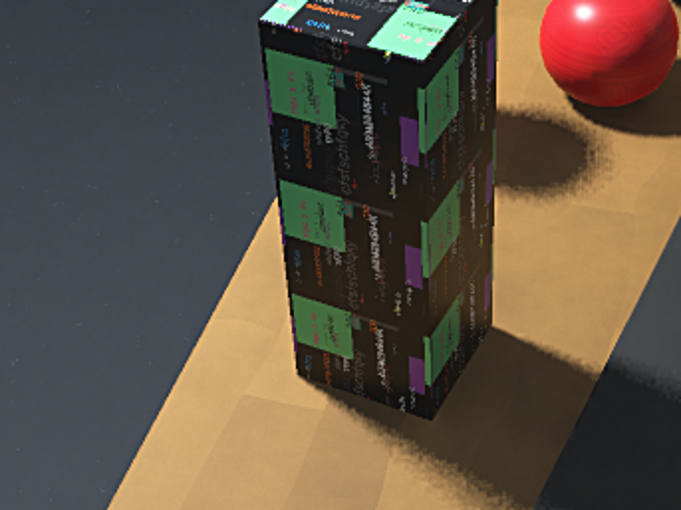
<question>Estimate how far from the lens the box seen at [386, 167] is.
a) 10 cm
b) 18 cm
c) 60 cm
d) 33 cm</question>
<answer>c</answer>
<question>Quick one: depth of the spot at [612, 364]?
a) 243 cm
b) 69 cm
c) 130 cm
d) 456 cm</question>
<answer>b</answer>
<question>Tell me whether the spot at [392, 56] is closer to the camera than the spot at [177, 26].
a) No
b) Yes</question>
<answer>b</answer>
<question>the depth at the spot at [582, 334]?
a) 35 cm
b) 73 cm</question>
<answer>b</answer>
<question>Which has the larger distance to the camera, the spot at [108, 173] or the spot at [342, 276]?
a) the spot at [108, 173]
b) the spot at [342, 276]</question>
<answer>a</answer>
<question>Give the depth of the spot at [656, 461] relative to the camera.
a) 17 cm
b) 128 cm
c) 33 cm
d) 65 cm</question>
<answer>d</answer>
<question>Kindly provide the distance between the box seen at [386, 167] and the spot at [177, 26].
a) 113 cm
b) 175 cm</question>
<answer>b</answer>
